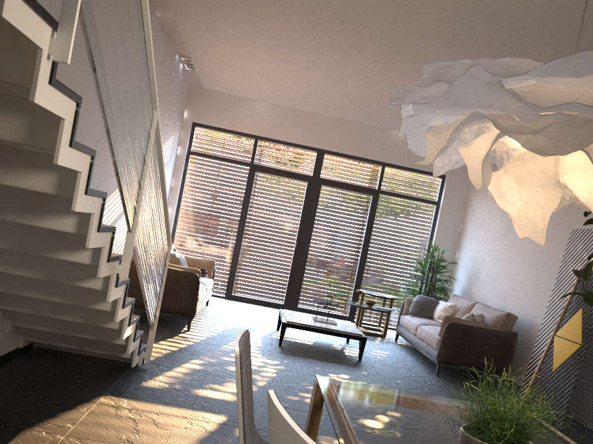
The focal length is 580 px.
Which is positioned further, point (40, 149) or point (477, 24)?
point (477, 24)

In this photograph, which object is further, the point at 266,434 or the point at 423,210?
the point at 423,210

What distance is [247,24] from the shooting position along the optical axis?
6.25 meters

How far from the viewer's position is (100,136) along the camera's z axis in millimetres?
5614

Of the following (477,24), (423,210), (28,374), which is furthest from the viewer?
(423,210)

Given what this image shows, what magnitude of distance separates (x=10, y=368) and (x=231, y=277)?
6.07 metres

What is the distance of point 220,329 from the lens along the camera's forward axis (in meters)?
7.16

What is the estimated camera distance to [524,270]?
7479 mm

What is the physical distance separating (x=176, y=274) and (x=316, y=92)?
3512 mm

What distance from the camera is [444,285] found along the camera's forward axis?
10209 millimetres

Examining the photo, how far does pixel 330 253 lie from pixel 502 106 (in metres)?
8.81

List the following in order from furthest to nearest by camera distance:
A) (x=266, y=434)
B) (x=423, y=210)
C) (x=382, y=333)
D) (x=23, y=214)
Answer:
(x=423, y=210) → (x=382, y=333) → (x=266, y=434) → (x=23, y=214)

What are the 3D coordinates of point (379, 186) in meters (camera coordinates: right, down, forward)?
(1.47, -0.62, 10.27)

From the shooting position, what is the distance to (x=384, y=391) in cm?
256

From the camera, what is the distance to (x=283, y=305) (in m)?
10.1

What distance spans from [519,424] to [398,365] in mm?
5503

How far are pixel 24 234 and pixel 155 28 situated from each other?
456 cm

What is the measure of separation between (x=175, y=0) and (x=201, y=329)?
363 cm

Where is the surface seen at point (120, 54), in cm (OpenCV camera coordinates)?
(-76, -72, 256)

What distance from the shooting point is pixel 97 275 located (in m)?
3.06

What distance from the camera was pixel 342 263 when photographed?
10.3 meters

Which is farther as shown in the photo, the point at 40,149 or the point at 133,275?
the point at 133,275

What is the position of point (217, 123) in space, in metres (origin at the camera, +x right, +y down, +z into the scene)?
(-1.36, -1.67, 10.02)
